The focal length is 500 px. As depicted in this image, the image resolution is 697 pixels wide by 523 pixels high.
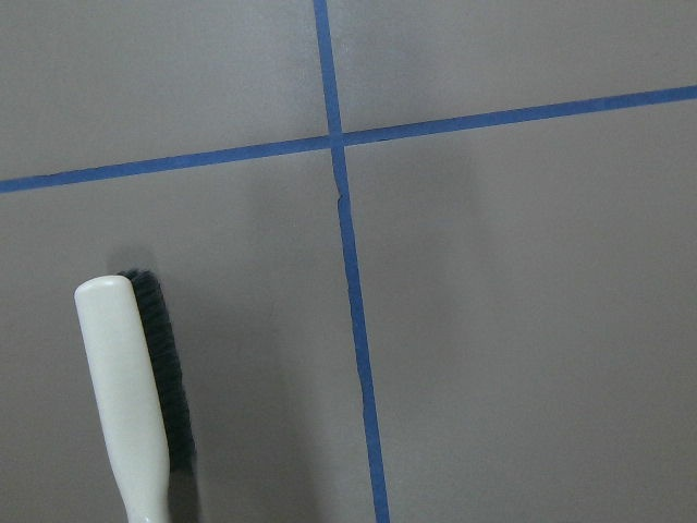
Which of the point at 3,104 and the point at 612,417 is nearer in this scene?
the point at 612,417

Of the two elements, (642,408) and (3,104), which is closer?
(642,408)

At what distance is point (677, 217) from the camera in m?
0.37

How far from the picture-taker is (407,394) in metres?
0.38

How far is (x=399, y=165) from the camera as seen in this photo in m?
0.38

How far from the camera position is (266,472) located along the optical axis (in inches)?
14.81

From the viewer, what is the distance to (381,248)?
381 mm

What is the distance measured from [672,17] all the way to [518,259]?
0.719 feet

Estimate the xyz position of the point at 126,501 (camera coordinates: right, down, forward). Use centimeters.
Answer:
(-14.4, 15.7, 32.5)

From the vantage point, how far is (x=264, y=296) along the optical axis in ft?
1.26

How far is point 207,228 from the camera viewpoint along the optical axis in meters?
0.39

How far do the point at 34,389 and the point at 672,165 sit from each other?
0.51 m

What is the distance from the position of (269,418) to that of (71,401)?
15.4 cm

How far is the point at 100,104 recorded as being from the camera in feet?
1.30

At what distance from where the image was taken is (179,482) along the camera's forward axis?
14.89 inches

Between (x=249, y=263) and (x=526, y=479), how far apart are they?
260 millimetres

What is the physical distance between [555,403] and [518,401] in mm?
27

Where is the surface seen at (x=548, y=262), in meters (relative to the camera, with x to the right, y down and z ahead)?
(0.148, 0.002, 0.375)

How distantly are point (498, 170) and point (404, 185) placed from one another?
7.1 centimetres

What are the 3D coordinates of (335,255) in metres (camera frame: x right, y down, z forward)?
(-0.011, -0.003, 0.383)

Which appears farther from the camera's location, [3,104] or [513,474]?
[3,104]
